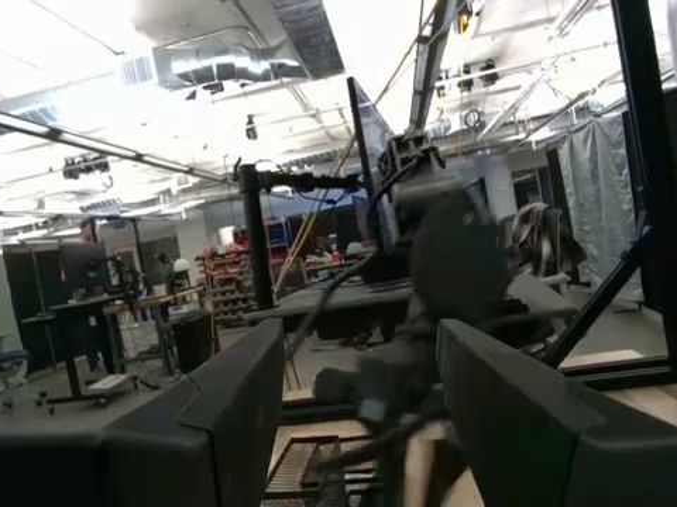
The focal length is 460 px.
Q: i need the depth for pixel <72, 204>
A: 4.933 m
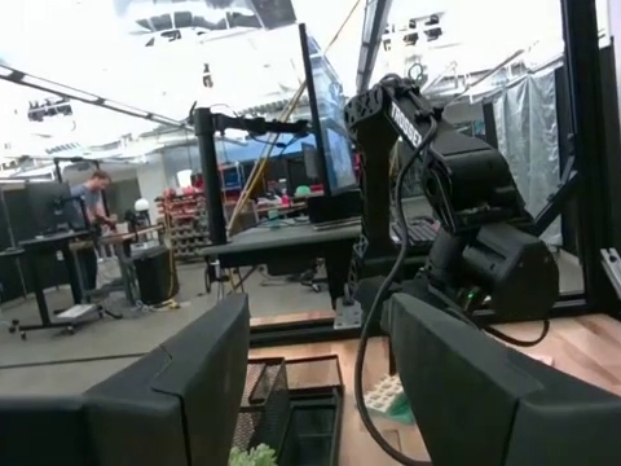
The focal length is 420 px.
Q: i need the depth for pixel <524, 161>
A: 3.953 m
